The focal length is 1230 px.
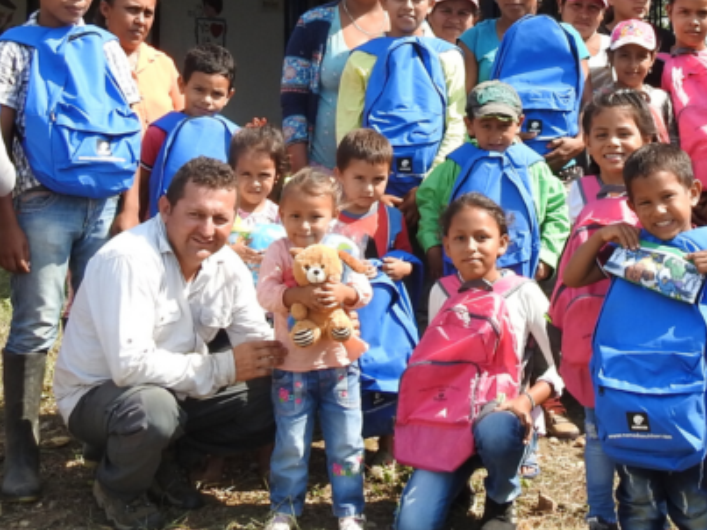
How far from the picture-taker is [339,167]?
406cm

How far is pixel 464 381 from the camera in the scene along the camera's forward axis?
367 cm

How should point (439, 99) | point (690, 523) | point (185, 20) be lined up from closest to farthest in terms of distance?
point (690, 523) → point (439, 99) → point (185, 20)

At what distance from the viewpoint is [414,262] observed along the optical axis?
170 inches

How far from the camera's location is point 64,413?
12.9 feet

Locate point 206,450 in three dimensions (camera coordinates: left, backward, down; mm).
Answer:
(466, -4117, 589)

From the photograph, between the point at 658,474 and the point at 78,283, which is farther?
the point at 78,283

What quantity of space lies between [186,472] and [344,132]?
1.38m

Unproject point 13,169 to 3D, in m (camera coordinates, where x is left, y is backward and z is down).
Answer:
(1.04, -3.93, -0.30)

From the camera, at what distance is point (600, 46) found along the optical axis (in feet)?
16.1

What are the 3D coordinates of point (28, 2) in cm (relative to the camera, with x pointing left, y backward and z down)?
(374, -1448, -306)

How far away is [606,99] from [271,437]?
61.7 inches

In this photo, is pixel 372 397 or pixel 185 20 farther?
pixel 185 20

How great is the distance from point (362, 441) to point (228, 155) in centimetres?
110

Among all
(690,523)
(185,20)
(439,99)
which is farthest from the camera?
(185,20)

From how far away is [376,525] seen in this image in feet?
12.7

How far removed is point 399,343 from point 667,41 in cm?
548

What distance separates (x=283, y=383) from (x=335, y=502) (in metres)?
0.39

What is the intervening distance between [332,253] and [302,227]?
0.14 meters

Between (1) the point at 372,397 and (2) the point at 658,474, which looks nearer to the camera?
(2) the point at 658,474

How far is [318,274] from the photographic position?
3649 millimetres

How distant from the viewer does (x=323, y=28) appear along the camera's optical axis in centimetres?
496

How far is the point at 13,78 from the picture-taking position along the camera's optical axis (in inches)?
160
